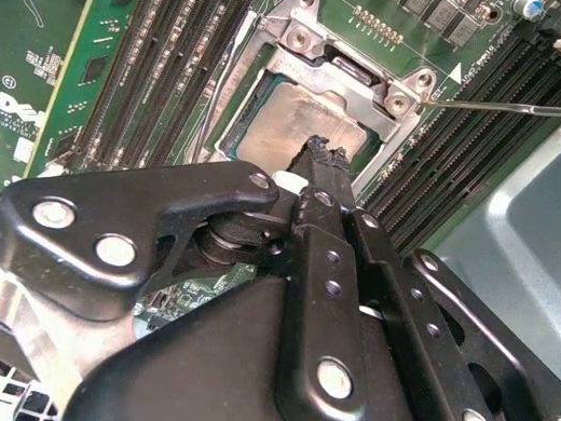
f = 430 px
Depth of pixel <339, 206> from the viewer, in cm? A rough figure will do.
13 cm
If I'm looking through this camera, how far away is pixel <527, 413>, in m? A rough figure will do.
0.08 m
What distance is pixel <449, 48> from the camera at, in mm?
159 mm
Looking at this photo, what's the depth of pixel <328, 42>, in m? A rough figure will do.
0.15 m
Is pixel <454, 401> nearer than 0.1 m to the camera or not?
yes
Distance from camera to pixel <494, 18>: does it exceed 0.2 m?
no
